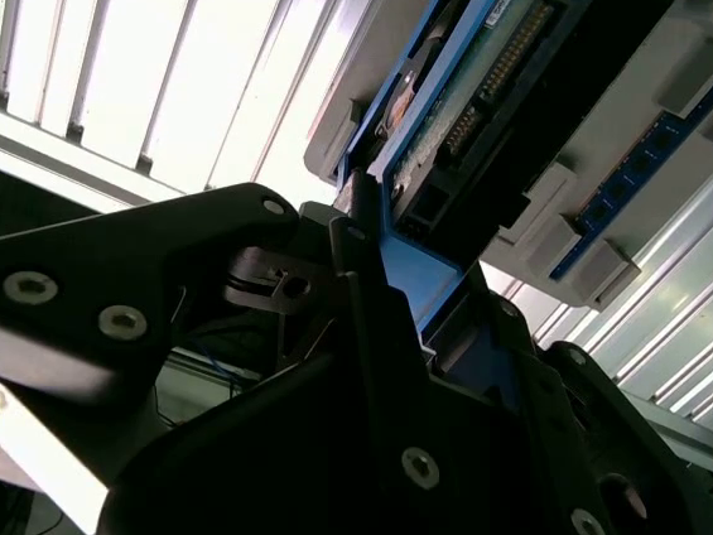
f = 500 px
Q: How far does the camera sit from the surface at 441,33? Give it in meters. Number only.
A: 0.18
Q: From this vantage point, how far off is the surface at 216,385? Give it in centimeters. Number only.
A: 130
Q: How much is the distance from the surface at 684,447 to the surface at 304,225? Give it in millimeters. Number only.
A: 432
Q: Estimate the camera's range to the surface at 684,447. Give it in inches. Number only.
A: 16
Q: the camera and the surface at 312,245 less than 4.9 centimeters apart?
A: no
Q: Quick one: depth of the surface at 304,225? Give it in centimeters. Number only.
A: 12
